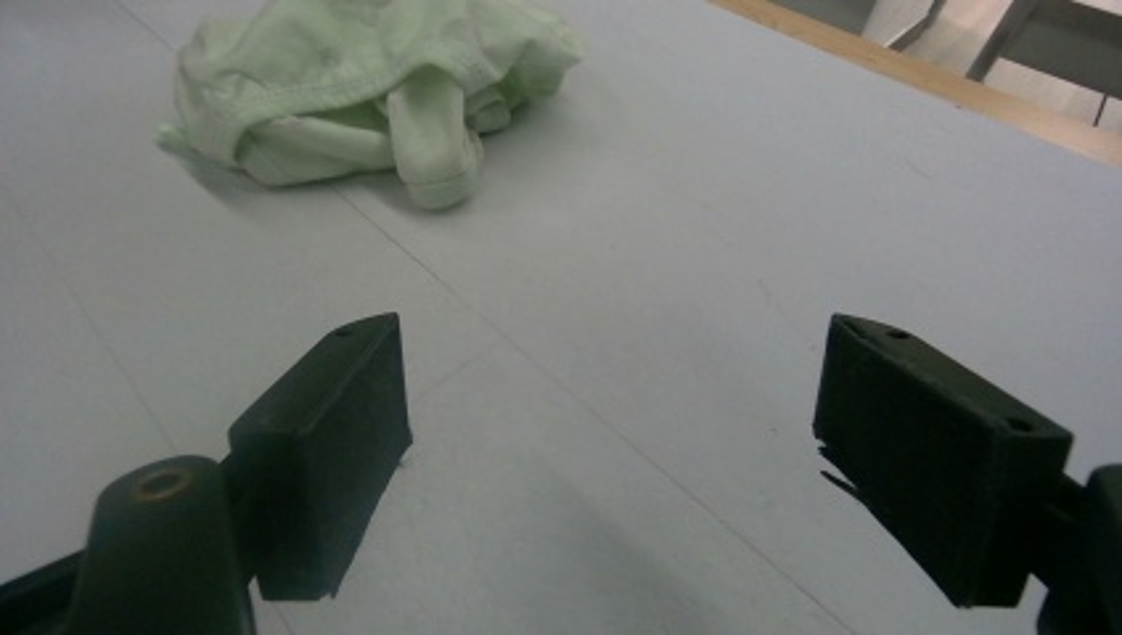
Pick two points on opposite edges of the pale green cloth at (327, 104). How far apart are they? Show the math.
True size ≈ 13.6 cm
Endpoints: (175, 104), (519, 104)
Apparent size = 519 − 175 = 344 px
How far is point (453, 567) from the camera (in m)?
0.140
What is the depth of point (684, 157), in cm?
26.5
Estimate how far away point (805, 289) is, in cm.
21.5
